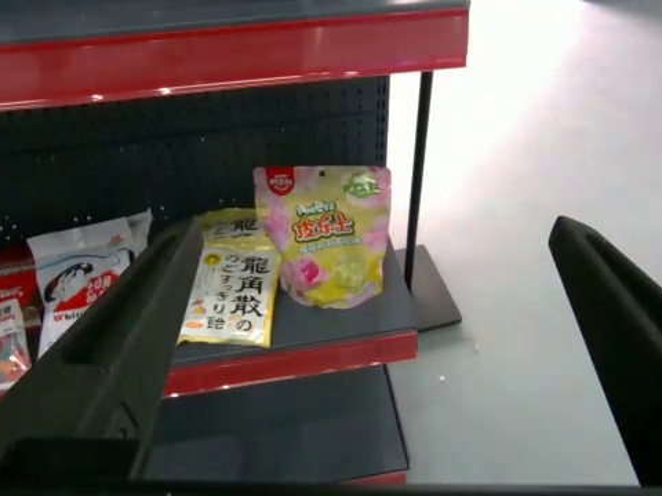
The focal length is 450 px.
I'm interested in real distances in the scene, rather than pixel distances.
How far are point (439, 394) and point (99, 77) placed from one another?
0.989 meters

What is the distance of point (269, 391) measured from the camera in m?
0.983

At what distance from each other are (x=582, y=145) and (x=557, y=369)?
3.215ft

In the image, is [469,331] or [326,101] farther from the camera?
[469,331]

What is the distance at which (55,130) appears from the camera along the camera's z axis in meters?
0.658

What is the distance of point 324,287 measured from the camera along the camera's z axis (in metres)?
0.627

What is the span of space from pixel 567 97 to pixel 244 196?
166.1 centimetres

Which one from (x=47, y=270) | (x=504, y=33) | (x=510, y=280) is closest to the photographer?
(x=47, y=270)

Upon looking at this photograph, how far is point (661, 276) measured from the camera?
4.371ft

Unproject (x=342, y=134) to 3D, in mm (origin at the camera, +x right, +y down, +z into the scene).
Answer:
(20, -182, 729)

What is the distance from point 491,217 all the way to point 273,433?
969mm

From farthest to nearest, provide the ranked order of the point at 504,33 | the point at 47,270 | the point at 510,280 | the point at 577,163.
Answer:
1. the point at 504,33
2. the point at 577,163
3. the point at 510,280
4. the point at 47,270

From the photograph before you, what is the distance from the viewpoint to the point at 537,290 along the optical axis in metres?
1.279

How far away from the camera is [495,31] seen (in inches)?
86.58

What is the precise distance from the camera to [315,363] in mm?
626

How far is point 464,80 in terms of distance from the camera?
6.367 feet

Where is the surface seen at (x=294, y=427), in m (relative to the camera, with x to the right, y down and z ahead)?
(-0.074, 0.372, 0.934)

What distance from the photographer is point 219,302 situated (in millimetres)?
638

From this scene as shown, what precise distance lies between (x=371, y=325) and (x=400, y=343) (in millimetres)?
47

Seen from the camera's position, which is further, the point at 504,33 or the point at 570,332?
the point at 504,33

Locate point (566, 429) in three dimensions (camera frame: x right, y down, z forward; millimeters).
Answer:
(540, 416, 1024)

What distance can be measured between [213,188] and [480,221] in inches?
38.35

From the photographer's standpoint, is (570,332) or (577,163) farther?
(577,163)
